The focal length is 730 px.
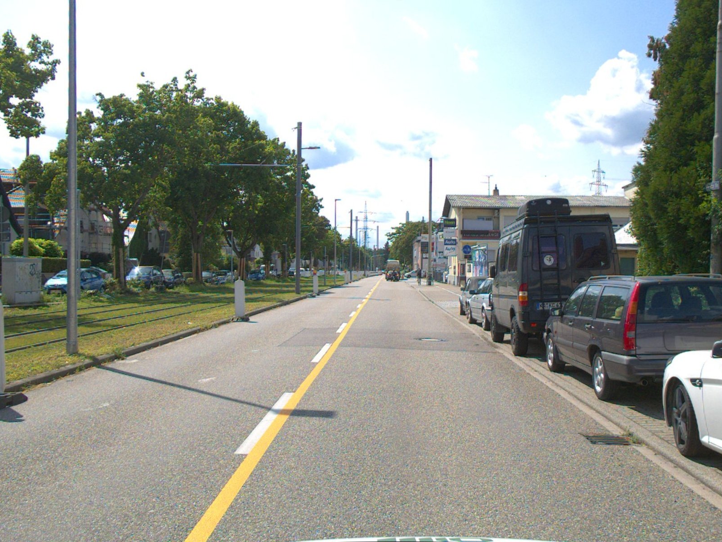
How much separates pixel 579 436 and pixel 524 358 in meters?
6.34

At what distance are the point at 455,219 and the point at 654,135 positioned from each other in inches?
1820

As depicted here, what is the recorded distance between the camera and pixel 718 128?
19.4 m

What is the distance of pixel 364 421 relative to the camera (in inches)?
279

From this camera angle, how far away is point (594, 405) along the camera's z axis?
8449 mm

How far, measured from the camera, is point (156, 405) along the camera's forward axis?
26.2ft

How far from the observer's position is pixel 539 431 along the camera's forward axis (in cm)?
686

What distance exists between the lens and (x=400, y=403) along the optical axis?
8.30 metres

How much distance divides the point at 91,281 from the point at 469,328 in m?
23.0

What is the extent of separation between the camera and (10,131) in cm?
2651

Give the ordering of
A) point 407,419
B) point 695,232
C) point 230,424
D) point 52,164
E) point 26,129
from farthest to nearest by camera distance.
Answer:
1. point 52,164
2. point 26,129
3. point 695,232
4. point 407,419
5. point 230,424

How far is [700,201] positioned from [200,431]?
17608 millimetres

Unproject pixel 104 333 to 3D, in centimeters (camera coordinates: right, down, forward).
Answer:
(-587, 136, 1705)

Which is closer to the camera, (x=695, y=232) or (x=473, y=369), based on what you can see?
(x=473, y=369)

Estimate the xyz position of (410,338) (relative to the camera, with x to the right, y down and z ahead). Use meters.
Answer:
(1.11, 1.44, 16.25)

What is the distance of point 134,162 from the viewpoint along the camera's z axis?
127 feet

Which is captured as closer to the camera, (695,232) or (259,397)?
(259,397)

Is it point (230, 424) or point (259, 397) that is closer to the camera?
point (230, 424)

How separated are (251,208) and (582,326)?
72.8 m

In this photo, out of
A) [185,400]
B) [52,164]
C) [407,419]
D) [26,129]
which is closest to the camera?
[407,419]

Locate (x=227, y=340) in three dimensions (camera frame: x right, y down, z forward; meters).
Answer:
(-2.81, 1.40, 15.50)

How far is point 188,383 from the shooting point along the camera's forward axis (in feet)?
31.7

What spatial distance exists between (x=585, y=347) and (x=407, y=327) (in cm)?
1017
